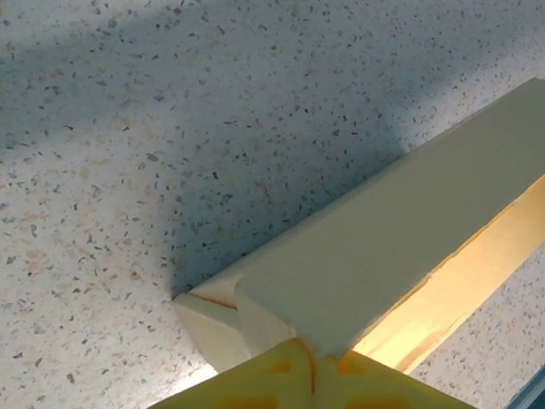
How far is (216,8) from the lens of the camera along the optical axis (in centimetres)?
21.2

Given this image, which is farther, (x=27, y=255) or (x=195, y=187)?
(x=195, y=187)

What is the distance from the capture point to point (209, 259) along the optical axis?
8.40 inches

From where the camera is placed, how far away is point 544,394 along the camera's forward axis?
1.061ft

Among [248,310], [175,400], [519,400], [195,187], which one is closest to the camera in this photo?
[175,400]

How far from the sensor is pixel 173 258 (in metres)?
0.21

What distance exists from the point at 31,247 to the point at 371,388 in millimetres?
158

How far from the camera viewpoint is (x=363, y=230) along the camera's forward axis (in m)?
0.12

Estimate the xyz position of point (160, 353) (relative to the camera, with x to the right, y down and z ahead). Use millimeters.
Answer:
(-50, 66, 204)

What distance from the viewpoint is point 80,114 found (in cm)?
18.9

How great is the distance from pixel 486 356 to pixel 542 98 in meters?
0.21

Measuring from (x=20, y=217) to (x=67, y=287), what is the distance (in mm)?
33

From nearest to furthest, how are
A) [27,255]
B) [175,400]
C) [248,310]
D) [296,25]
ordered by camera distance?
[175,400]
[248,310]
[27,255]
[296,25]

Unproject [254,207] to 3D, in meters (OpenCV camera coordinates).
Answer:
(-0.009, 0.002, 0.222)

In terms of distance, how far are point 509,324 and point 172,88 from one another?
0.27m

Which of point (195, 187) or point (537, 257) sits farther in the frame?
point (537, 257)

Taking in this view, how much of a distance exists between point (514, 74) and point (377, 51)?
0.403ft

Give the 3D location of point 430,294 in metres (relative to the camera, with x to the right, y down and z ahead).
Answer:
(0.065, 0.037, 0.179)

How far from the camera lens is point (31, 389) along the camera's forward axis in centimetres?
18.4

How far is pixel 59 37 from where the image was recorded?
186 mm

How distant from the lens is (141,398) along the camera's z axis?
7.91 inches

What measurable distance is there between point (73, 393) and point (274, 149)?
13.9cm

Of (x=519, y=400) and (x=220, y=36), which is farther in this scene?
(x=519, y=400)
